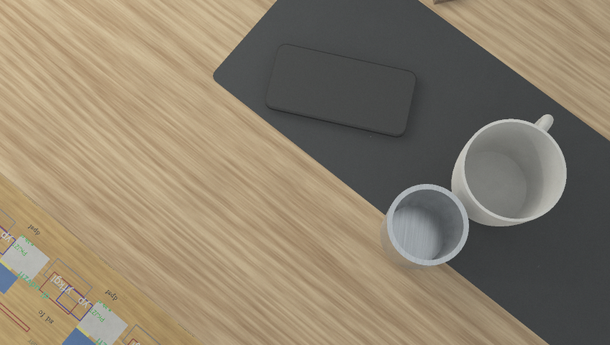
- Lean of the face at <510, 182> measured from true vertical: 90°
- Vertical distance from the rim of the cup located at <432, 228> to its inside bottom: 7.6 cm
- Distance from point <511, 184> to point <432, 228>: 9.1 cm
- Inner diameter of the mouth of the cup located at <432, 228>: 6.2 cm
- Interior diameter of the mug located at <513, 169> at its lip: 8.7 cm
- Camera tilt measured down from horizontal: 78°
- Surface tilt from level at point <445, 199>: 88°
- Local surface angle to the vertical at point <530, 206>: 8°
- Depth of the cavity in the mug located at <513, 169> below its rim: 8.2 cm
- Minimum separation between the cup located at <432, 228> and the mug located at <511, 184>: 0.8 cm
